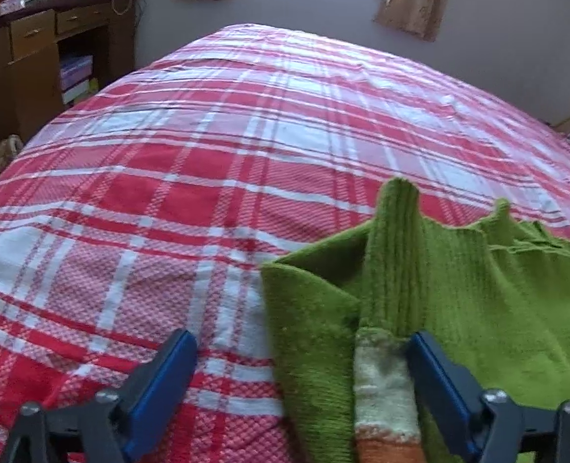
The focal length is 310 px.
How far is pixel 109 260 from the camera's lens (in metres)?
0.12

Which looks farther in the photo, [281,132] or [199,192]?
[281,132]

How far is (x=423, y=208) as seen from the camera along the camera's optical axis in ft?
0.67

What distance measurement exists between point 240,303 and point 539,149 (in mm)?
765

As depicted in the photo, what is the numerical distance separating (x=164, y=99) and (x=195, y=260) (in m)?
0.21

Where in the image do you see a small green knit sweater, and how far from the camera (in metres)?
[508,305], 0.139 metres

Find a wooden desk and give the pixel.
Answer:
[40,52]

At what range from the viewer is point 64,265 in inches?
4.47

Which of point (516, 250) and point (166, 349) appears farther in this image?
point (516, 250)

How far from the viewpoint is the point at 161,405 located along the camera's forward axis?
0.07 m

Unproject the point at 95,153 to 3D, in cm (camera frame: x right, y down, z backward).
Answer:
(-13.9, -5.9, -18.6)

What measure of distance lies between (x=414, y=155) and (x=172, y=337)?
262 mm

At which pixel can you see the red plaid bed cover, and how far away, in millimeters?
(160, 211), 151 millimeters

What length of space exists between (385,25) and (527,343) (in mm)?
1909

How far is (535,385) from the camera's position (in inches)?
4.08

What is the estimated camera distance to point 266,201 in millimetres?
171

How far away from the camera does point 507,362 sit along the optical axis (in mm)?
113

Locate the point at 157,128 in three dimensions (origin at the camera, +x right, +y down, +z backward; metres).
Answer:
(-0.101, -0.082, -0.217)

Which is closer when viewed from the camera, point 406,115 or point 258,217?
point 258,217

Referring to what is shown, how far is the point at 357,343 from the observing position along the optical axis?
0.10 meters
